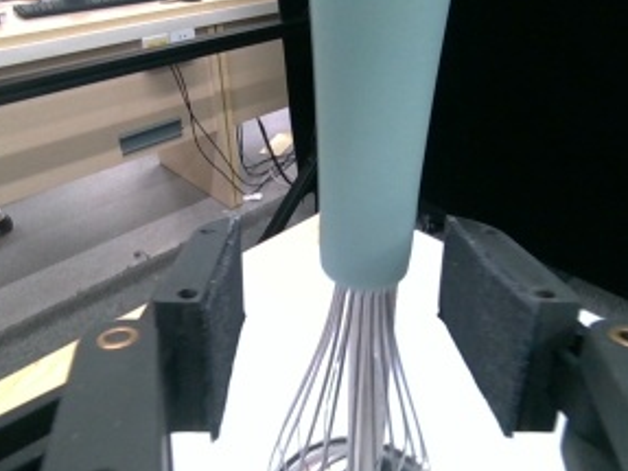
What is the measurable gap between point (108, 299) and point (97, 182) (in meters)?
0.788

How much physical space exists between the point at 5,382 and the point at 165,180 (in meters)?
1.655

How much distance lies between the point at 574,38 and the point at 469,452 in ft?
2.818

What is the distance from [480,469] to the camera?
35.2 centimetres

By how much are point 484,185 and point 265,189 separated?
3.168 feet

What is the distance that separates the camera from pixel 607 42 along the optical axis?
0.882 meters

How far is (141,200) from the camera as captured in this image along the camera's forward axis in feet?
6.161

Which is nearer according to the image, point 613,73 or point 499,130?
point 613,73

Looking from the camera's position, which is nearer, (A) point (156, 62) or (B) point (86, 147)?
(A) point (156, 62)

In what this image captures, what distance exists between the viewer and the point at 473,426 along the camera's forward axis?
38.0 centimetres

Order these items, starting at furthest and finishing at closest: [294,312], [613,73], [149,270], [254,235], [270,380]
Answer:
1. [254,235]
2. [149,270]
3. [613,73]
4. [294,312]
5. [270,380]

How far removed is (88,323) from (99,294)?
4.72 inches

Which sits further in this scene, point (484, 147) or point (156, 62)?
point (484, 147)

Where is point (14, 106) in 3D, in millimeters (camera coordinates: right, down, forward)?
(-766, -330, 1168)

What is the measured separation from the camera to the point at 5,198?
1247 millimetres

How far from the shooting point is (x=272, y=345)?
45.5cm

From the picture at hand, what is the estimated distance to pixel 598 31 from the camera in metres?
0.880

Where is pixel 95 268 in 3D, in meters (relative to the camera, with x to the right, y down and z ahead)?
(-0.721, 0.108, 1.532)

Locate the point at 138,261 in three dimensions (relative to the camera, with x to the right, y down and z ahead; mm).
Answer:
(-583, 87, 1556)

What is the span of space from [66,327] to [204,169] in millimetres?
769

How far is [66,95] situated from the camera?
1.240 m

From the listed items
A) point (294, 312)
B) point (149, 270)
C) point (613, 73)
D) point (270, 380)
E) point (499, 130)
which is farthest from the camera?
point (149, 270)

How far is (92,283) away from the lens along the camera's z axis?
1472 mm
